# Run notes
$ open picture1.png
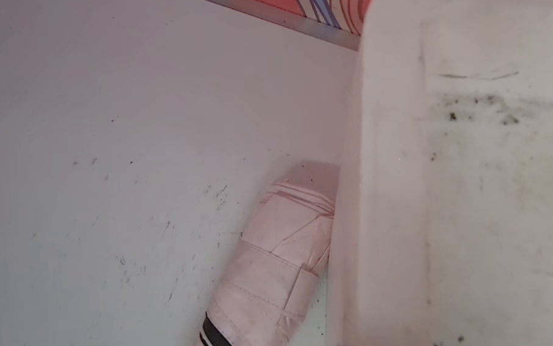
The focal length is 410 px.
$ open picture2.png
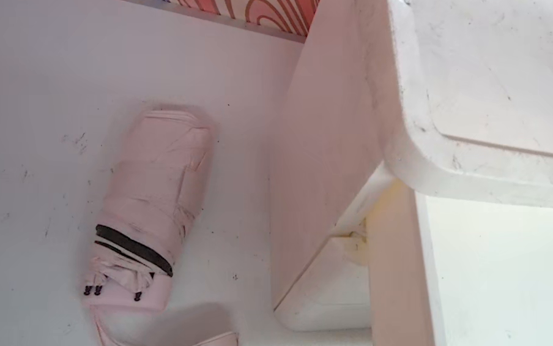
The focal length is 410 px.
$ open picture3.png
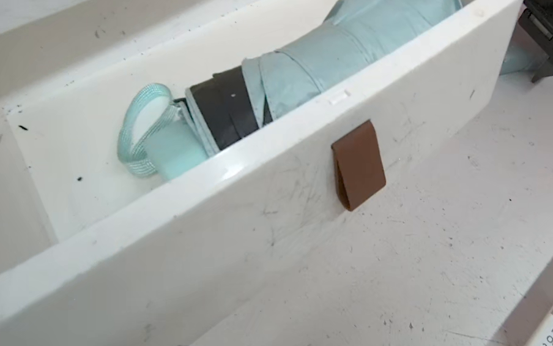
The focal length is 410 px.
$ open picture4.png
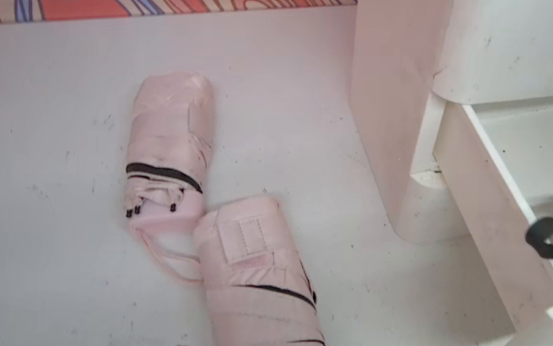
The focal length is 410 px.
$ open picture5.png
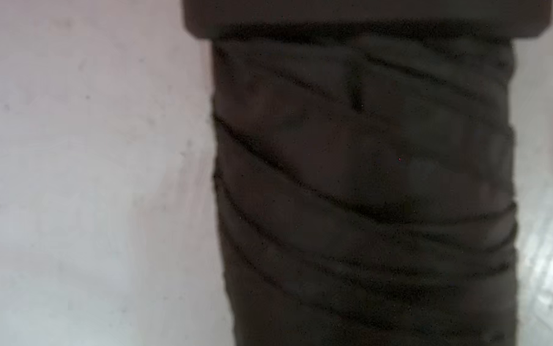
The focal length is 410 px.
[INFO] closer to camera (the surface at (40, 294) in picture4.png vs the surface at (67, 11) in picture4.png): surface at (40, 294) in picture4.png
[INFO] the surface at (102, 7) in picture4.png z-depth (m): 0.595
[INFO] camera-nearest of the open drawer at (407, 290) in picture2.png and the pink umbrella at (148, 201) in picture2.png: open drawer
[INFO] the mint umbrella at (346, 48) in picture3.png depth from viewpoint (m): 0.190
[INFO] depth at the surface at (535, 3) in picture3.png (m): 0.360
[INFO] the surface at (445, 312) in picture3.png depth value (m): 0.309
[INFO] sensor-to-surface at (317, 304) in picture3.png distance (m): 0.339
